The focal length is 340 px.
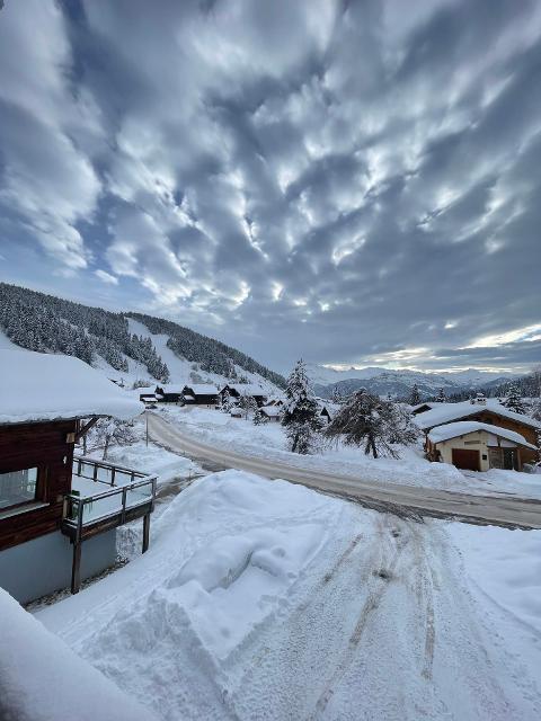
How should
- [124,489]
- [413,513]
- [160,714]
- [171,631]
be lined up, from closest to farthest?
[160,714] < [171,631] < [124,489] < [413,513]

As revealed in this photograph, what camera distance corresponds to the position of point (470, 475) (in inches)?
1073

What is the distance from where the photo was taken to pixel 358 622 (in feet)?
26.0

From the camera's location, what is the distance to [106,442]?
97.4 feet

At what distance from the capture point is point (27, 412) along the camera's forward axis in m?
9.97

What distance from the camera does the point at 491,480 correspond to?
24531mm

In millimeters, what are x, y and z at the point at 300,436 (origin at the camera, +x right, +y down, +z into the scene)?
(3152, 8030, 35750)

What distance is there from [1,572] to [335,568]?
33.7ft

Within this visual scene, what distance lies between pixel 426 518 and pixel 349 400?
1869cm

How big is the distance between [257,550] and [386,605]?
3829 millimetres

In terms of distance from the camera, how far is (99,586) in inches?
434

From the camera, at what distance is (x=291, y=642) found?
284 inches

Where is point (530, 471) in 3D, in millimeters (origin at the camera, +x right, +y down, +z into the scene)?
(24664, 10540, 32156)

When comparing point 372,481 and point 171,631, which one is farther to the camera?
point 372,481

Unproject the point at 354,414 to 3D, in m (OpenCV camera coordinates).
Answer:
(8.08, 5.15, 32.59)

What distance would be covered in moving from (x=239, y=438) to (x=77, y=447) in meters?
16.8

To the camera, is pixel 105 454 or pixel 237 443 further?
pixel 237 443

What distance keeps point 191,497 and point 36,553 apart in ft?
22.1

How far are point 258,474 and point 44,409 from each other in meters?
16.0

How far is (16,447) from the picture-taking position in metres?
10.5

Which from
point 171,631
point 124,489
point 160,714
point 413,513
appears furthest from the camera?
point 413,513

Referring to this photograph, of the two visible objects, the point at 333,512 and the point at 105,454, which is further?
the point at 105,454

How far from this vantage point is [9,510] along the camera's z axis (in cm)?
1076
